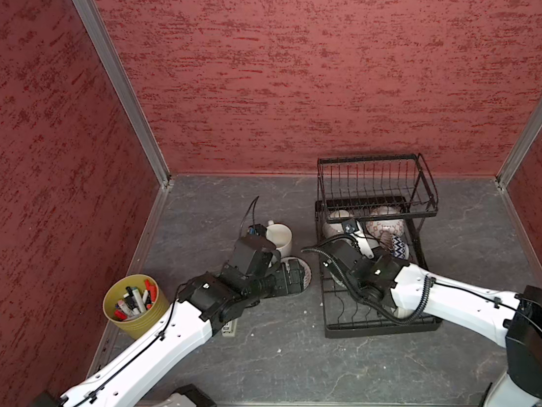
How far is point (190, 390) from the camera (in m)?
0.676
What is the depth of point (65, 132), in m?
0.793
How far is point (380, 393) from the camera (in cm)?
80.2
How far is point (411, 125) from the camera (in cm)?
110.6
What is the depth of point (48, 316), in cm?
74.0
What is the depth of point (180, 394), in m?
0.652
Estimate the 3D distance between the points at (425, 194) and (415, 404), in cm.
48.4
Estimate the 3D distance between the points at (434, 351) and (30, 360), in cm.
86.1
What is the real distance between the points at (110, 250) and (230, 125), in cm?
49.4
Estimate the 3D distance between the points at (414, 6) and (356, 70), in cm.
20.3
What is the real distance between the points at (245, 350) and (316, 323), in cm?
18.4
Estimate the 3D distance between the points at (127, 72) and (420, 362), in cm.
107.7
